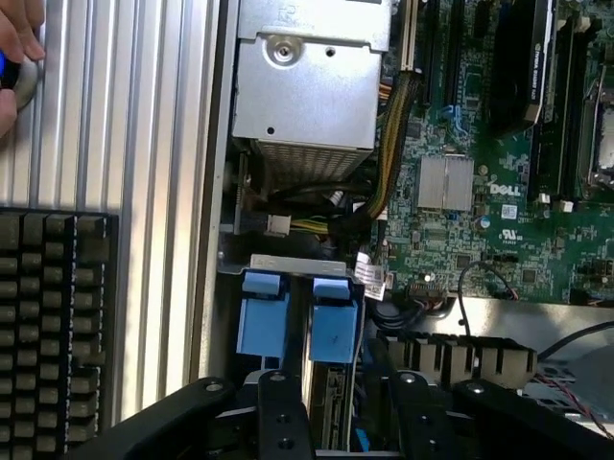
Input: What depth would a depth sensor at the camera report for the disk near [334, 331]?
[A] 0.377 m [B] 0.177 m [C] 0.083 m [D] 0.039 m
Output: B
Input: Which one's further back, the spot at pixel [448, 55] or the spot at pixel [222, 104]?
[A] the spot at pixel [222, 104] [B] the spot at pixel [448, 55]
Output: B
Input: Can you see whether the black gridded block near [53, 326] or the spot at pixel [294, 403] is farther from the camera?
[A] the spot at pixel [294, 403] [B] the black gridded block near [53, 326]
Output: B
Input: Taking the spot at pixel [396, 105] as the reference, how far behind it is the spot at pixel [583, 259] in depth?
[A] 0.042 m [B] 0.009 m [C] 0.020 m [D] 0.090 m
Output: D
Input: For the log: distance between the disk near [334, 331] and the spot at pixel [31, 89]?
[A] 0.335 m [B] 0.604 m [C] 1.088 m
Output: A
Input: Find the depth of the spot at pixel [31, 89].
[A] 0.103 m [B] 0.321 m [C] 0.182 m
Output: B
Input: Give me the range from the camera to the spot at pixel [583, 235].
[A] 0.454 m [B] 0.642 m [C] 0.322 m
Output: C
